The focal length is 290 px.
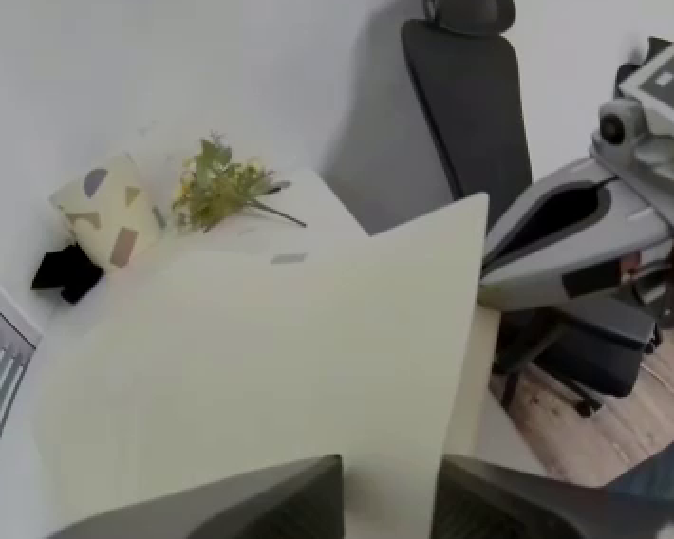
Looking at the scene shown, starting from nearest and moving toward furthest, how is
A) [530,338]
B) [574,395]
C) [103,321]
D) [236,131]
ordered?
1. [103,321]
2. [530,338]
3. [236,131]
4. [574,395]

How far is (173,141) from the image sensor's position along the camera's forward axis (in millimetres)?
554

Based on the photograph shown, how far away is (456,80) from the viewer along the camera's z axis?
18.74 inches

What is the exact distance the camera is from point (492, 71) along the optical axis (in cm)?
53.8

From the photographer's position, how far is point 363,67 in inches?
23.48

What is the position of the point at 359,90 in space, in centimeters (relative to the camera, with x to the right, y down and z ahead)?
(4.5, -41.4, 62.0)

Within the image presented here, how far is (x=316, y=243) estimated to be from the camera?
37.3 centimetres

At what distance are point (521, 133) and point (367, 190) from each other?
17.14 inches

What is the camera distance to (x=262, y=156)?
0.629 metres

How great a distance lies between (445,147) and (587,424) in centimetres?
95.8

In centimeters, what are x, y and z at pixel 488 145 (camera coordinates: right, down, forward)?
(32.2, -28.3, 56.5)

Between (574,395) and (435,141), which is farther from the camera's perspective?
(574,395)

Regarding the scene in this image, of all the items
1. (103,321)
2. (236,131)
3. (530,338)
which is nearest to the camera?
(103,321)

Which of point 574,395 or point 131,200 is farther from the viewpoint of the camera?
point 574,395

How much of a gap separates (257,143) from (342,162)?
0.666ft

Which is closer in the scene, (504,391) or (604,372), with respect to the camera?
(604,372)

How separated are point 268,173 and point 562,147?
0.976 meters

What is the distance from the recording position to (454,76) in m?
0.469

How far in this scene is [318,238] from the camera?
15.10 inches

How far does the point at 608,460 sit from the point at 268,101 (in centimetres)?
135.8

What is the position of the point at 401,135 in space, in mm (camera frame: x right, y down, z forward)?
(157, -345, 701)

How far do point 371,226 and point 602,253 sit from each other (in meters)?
0.707

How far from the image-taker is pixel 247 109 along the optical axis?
1.877ft
